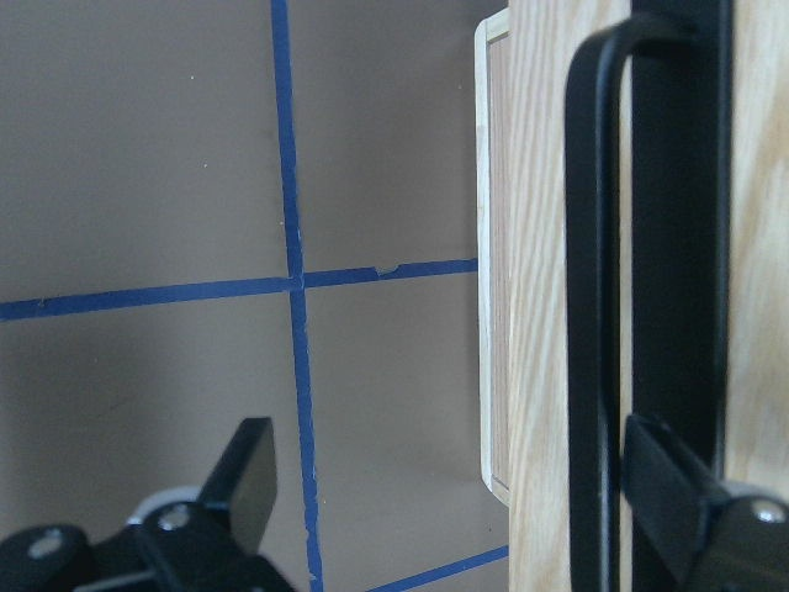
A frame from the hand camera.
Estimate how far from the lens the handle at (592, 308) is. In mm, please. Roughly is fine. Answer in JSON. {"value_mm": 136}
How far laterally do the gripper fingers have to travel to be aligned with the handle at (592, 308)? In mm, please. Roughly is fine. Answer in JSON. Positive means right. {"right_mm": 33}
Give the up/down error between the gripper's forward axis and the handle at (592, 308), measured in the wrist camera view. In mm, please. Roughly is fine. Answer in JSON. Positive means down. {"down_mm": -39}
